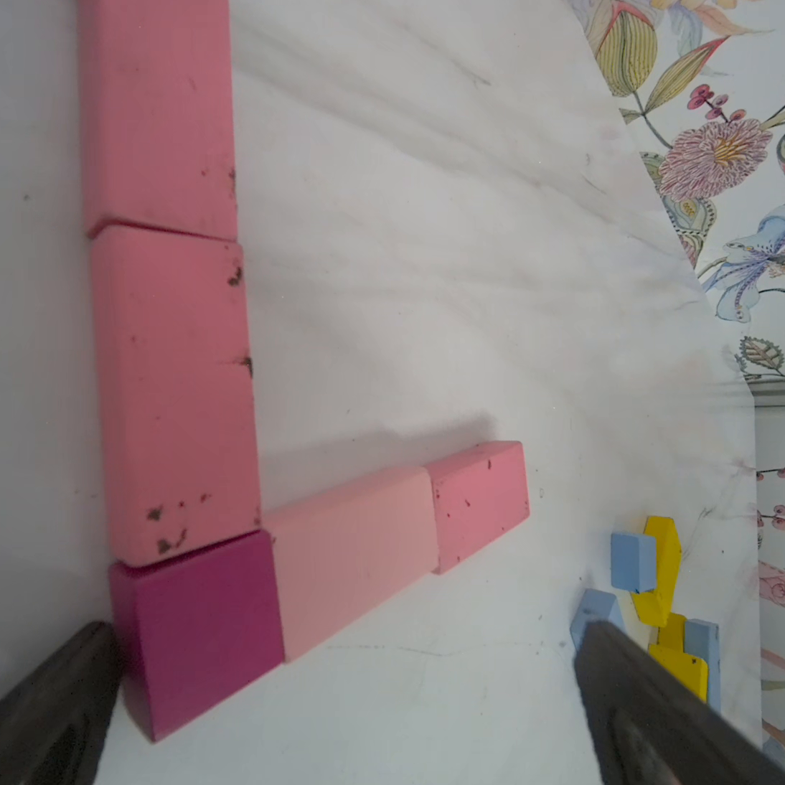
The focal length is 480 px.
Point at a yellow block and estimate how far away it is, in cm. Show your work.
Location: (651, 603)
Edges: (646, 624), (667, 518)
Apparent size = sqrt((667 - 646)^2 + (624 - 518)^2) = 108 px
Physical size ≈ 6.5 cm
Distance = focal length * physical size / apparent size = 480 * 6.5 / 108 = 28.9 cm
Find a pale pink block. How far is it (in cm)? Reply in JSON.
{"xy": [354, 537], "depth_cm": 12.6}
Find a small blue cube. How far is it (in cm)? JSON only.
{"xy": [631, 549], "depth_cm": 27.7}
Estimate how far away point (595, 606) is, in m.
0.245
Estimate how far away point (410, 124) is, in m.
0.178
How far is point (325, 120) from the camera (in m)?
0.148
